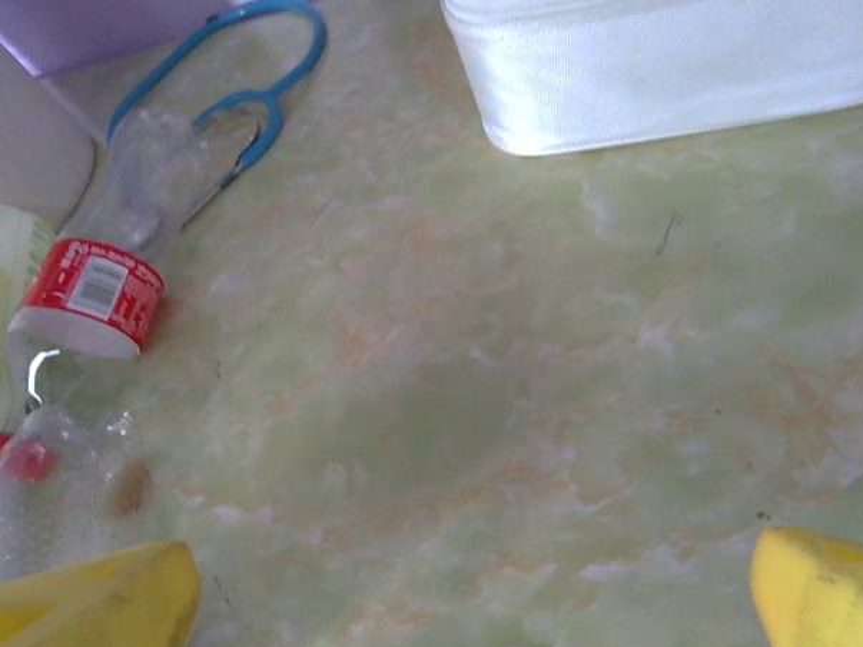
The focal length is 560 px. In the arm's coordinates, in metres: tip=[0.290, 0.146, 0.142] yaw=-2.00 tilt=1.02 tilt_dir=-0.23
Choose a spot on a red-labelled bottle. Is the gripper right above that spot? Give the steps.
Red-labelled bottle: at (99, 281)
Spot straight below the gripper: (585, 629)
Gap right in the picture: about -0.237 m
Gap up in the picture: about 0.176 m
Picture right, in the arm's axes = (cos(yaw), sin(yaw)) = (cos(-2.00), sin(-2.00)) = (-0.416, -0.909)
Picture up, in the arm's axes = (-sin(yaw), cos(yaw)) = (0.909, -0.416)
Move = gap right * picture right + gap up * picture up = -0.237 * (-0.416, -0.909) + 0.176 * (0.909, -0.416) = (0.259, 0.142) m
Goal = tip + move = (0.290, 0.146) + (0.259, 0.142) = (0.549, 0.288) m
Distance to move = sqrt(0.259^2 + 0.142^2) = 0.295 m
Lined up (within 0.02 m)? 0.295 >= 0.02, so no
